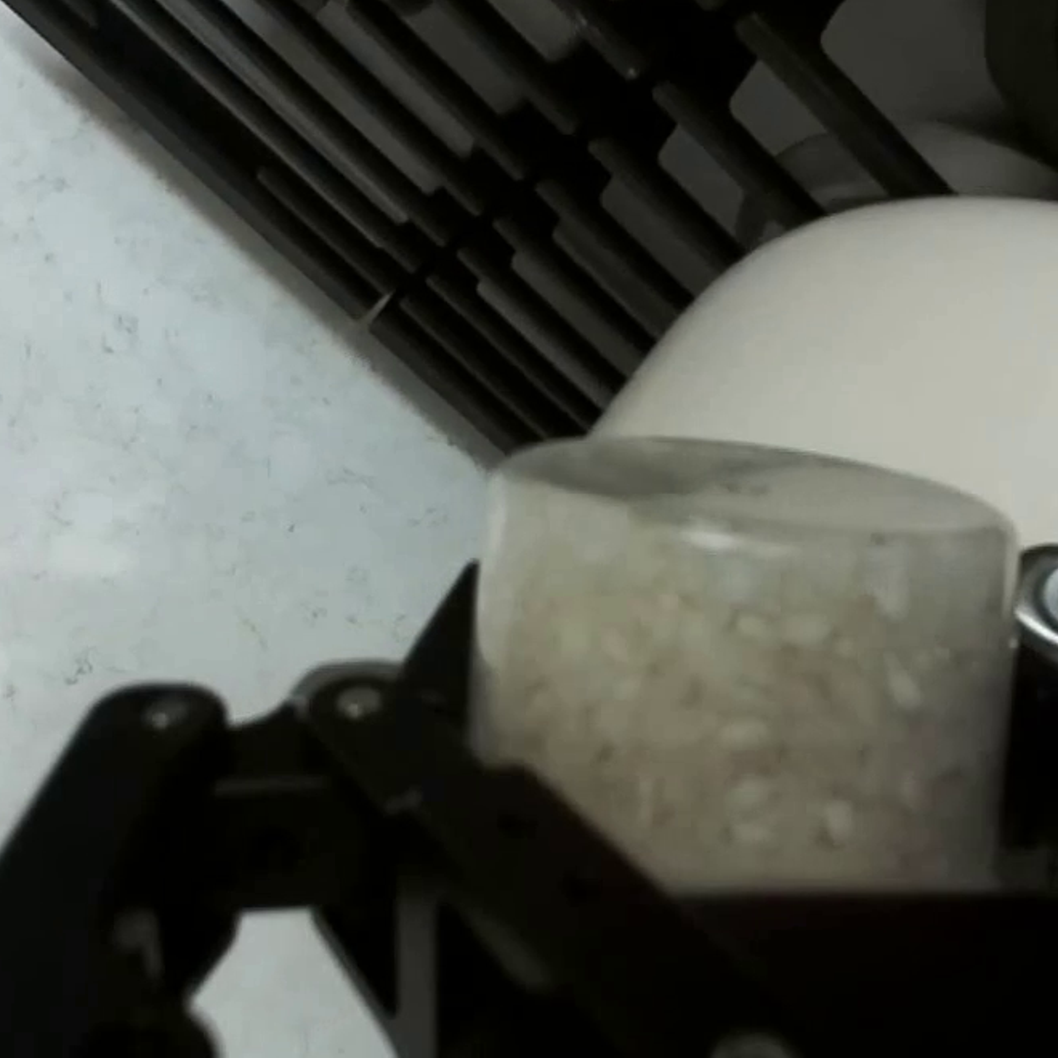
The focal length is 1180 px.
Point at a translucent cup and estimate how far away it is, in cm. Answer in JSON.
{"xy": [743, 598], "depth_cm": 11.6}
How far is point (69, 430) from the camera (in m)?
0.527
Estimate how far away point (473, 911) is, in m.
0.087
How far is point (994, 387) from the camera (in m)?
0.192
